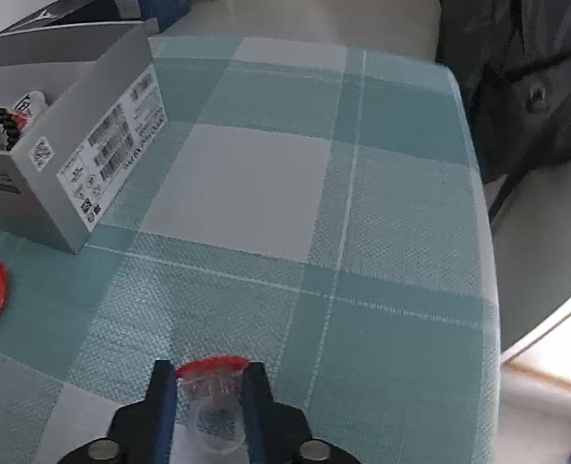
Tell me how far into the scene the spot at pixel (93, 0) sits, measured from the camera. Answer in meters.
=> 0.853 m
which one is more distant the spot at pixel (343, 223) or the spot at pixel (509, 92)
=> the spot at pixel (509, 92)
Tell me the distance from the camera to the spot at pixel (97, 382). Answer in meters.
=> 0.121 m
